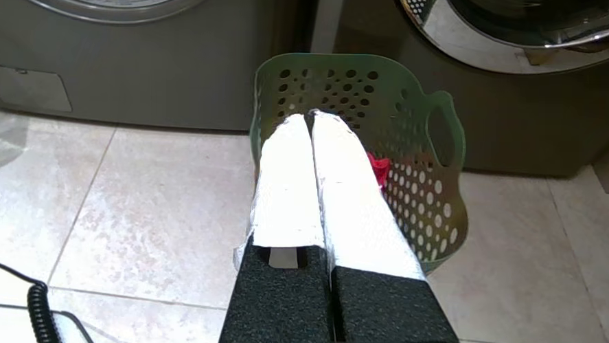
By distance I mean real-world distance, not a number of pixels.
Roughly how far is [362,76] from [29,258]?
0.669 metres

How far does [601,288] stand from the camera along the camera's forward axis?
0.898m

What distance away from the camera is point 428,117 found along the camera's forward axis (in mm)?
677

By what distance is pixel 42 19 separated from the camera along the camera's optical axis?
74.4cm

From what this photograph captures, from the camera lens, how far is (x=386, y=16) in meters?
0.730

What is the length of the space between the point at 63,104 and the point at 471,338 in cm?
91.1

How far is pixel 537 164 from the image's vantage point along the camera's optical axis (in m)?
0.992

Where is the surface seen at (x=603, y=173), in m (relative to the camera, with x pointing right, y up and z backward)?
(0.678, -0.003, -1.053)

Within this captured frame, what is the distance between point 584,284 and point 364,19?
0.660 metres

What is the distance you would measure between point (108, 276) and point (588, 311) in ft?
2.860

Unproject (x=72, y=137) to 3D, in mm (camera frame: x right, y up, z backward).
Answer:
(-505, 73, -927)

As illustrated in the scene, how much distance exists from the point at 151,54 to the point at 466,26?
0.555m

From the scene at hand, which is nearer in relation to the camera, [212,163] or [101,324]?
[101,324]

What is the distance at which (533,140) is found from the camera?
3.061 feet

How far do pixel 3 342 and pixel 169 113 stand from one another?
0.558m

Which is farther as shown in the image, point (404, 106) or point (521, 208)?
point (521, 208)

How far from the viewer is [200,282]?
781 millimetres

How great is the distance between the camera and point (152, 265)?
0.786 m

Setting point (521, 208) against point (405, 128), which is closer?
point (405, 128)

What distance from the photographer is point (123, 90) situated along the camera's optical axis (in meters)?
0.870

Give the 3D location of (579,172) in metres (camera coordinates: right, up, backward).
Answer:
(0.636, 0.001, -1.073)
